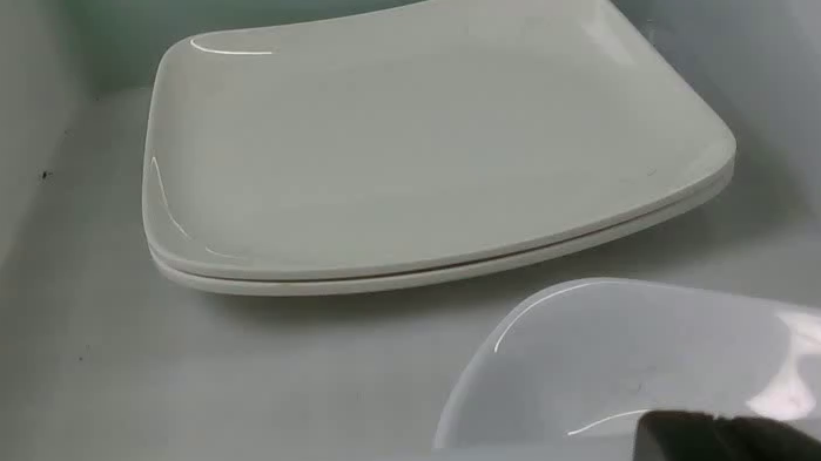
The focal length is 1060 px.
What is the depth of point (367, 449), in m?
0.343
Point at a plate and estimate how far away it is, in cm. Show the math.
Location: (436, 134)
Edges: (144, 184), (686, 85)
Span in the image = √((686 − 144)² + (184 − 85)²) = 551 px
Actual span ≈ 23.0 cm
Distance from the camera = focal length × actual span ÷ span in the image = 1060 × 23.0 ÷ 551 = 44.2 cm
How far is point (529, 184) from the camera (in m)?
0.421
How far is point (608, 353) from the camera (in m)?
0.317
